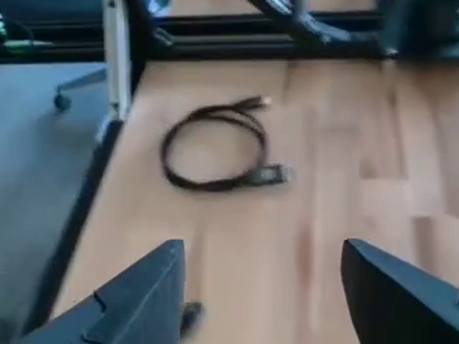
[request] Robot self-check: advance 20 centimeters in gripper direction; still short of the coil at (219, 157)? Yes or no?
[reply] Yes.
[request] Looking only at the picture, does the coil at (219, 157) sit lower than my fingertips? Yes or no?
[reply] No.
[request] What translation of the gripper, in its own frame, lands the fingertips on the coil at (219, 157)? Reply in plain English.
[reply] In the tool frame, the offset from the fingertips to the coil at (219, 157) is 2.2 centimeters to the left, 8.0 centimeters down and 34.6 centimeters forward.
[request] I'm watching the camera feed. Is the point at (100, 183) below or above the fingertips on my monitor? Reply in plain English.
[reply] In the shot, the point at (100, 183) is above the fingertips.
